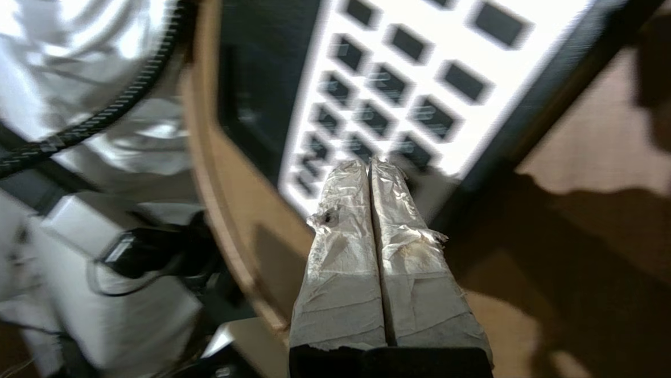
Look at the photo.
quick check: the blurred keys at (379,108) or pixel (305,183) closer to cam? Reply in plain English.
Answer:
Looks like the blurred keys at (379,108).
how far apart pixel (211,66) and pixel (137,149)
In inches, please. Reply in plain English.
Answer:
My estimate is 14 in.
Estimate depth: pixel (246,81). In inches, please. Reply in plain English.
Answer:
About 8 in.
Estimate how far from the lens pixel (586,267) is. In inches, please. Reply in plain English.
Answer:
It's 5 in away.
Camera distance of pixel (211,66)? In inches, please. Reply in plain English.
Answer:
It's about 10 in away.
